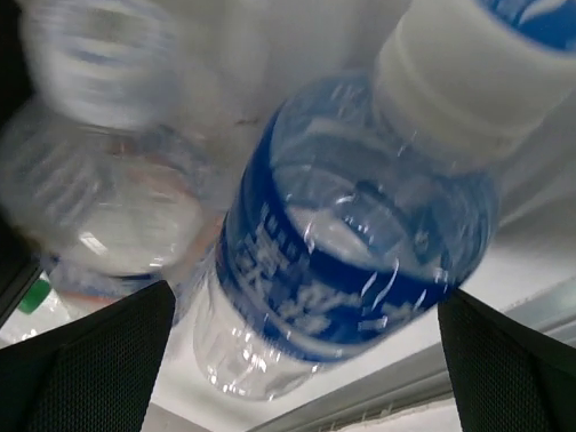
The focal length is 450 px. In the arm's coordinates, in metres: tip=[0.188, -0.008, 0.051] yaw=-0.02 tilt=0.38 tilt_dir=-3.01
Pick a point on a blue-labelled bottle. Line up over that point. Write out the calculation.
Blue-labelled bottle: pixel (362, 216)
Spot straight below the gripper: (304, 290)
Gap right in the picture ≈ 0.018 m
Gap up in the picture ≈ 0.052 m
Picture right, in the arm's axes = (cos(yaw), sin(yaw)) = (cos(-0.02), sin(-0.02)) = (1.000, -0.020)
Picture up, in the arm's axes = (-sin(yaw), cos(yaw)) = (0.020, 1.000)
Move = gap right × picture right + gap up × picture up = 0.018 × (1.000, -0.020) + 0.052 × (0.020, 1.000) = (0.019, 0.052) m
New position = tip + move = (0.188, -0.008) + (0.019, 0.052) = (0.207, 0.044) m
Length of the move = √(0.019² + 0.052²) = 0.055 m
Lined up already (within 0.02 m)? 0.055 ≥ 0.02, so no
